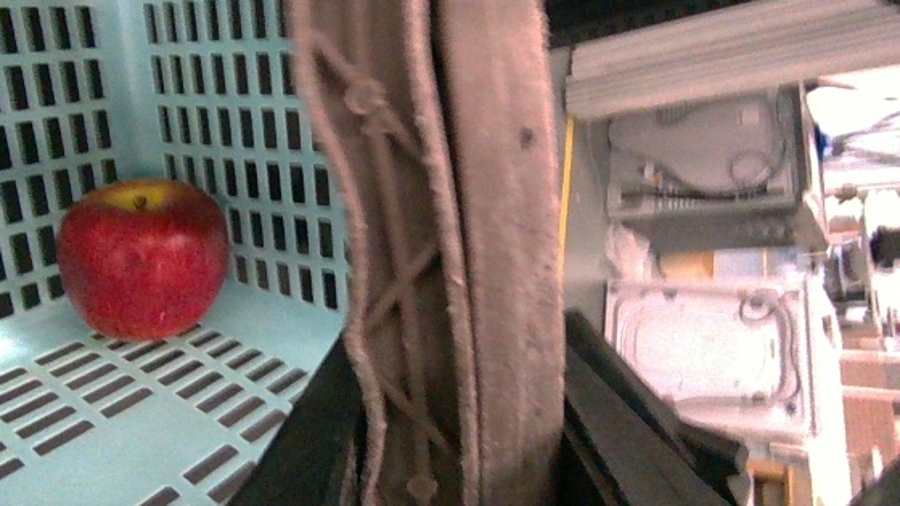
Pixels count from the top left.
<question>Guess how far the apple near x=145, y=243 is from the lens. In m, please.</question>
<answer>0.299</answer>
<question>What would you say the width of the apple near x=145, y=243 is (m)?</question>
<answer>0.078</answer>
